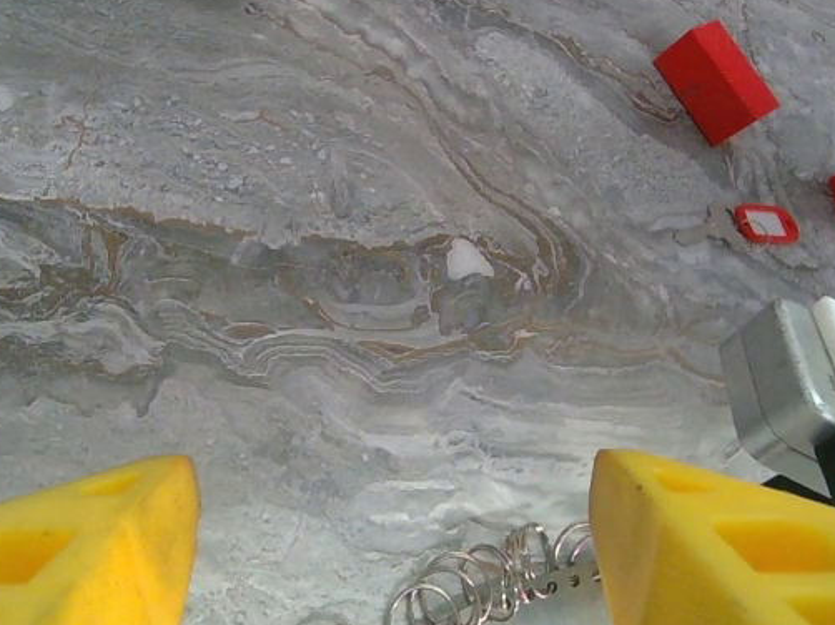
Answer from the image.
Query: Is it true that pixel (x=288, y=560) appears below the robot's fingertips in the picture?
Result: yes
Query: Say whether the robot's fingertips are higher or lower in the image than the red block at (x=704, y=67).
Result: lower
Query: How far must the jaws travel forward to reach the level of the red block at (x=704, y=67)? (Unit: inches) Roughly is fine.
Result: 11
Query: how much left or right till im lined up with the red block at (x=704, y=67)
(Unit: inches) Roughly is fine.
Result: 7 right
